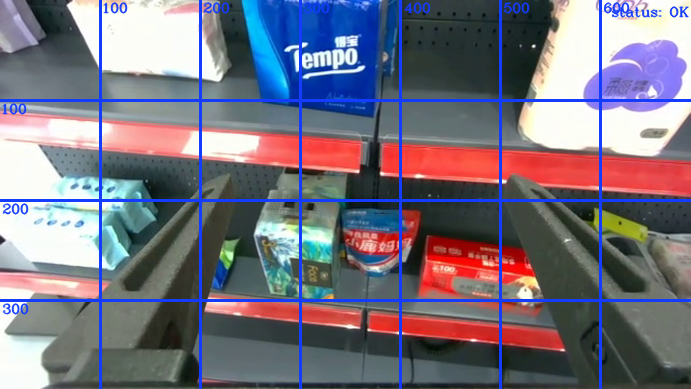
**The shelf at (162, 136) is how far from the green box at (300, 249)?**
approx 26.8 centimeters

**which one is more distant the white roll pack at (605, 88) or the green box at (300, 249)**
It would be the green box.

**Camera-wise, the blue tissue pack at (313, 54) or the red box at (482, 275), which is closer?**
The blue tissue pack is the nearer one.

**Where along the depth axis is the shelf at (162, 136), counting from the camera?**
45.1 centimeters.

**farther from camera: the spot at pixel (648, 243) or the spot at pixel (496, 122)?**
The spot at pixel (648, 243), I'd say.

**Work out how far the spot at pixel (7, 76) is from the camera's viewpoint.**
Looks like 53.9 centimeters.

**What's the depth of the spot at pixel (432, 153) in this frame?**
I'd estimate 42.4 centimeters.

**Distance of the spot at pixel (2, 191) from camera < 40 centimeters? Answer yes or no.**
no

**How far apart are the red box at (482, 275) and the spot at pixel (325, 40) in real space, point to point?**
Close to 48.2 centimeters.

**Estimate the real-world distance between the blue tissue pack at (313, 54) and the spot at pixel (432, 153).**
Straight line: 18.5 centimeters.

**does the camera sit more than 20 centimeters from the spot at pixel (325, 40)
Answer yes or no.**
yes

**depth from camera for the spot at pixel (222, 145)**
About 44.4 centimeters from the camera.

